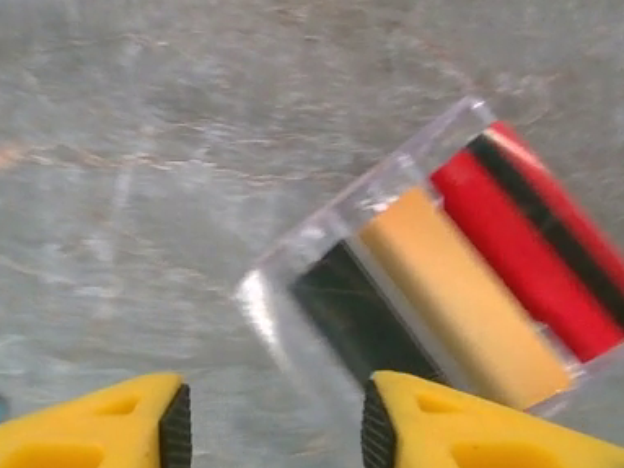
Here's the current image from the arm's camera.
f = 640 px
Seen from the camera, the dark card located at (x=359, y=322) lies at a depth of 23 cm.
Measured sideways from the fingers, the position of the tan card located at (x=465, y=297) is 7 cm right.
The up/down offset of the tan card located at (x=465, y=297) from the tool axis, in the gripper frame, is 7 cm down.
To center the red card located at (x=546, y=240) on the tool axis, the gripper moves 9 cm right and 5 cm down.
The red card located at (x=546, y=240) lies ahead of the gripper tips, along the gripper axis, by 12 cm.
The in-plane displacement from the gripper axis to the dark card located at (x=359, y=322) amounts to 3 cm right and 8 cm down.
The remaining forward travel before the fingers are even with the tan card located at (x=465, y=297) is 11 cm.
